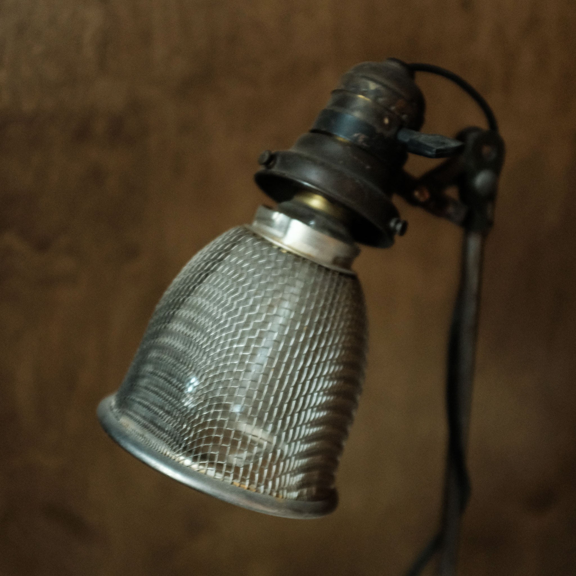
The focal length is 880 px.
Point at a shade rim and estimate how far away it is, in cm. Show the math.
Position in the image: (208, 480)
Edge pixels: (99, 420), (329, 513)
Size in the image = √((329 - 99)² + (513 - 420)²) = 248 px
True size ≈ 12.8 cm
Distance from the camera = focal length · true size / size in the image = 880 · 12.8 / 248 = 45.4 cm
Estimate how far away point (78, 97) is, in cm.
72.4
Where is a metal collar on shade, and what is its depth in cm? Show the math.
Position in the image: (304, 239)
Edge pixels: (254, 218), (351, 261)
Size in the image = √((351 - 254)² + (261 - 218)²) = 106 px
True size ≈ 5.9 cm
Distance from the camera = focal length · true size / size in the image = 880 · 5.9 / 106 = 49.0 cm
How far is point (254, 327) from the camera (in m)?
0.46
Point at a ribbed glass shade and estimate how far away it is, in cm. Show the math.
Position in the image: (248, 378)
Edge pixels: (216, 496), (280, 249)
Size in the image = √((280 - 216)² + (496 - 249)²) = 255 px
True size ≈ 13.6 cm
Distance from the camera = focal length · true size / size in the image = 880 · 13.6 / 255 = 46.9 cm
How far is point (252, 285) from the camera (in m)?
0.47
